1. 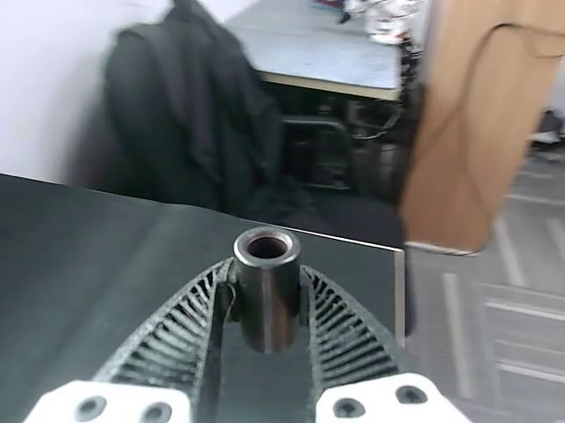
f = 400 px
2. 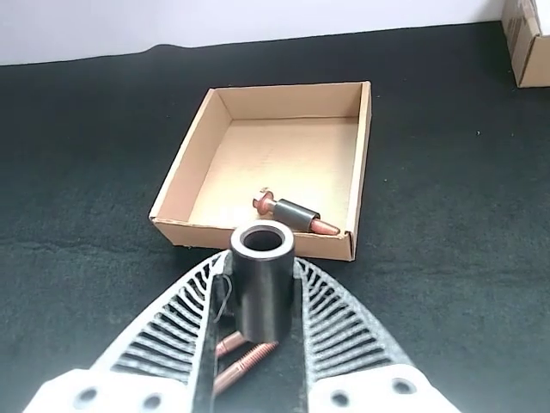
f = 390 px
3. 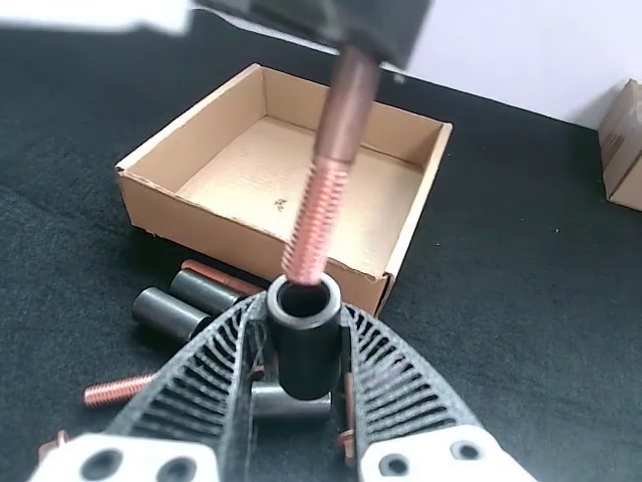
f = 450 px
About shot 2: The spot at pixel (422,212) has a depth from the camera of 29.8 centimetres.
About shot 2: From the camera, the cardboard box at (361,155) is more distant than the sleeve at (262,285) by 17.8 centimetres.
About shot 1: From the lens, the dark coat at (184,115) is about 77.5 centimetres away.
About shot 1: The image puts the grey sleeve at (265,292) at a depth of 11.6 centimetres.
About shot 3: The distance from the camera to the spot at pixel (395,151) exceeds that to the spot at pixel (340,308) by 22.9 centimetres.
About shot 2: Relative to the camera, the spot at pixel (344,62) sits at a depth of 43.3 centimetres.
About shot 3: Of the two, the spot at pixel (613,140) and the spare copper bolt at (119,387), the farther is the spot at pixel (613,140).
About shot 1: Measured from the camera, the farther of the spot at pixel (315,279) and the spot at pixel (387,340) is the spot at pixel (315,279).
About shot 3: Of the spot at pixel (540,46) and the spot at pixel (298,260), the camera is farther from the spot at pixel (540,46).
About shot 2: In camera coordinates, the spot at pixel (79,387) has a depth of 7.4 centimetres.
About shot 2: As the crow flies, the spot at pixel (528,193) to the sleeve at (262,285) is 25.7 centimetres.
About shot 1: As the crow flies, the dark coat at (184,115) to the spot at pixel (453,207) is 123.1 centimetres.
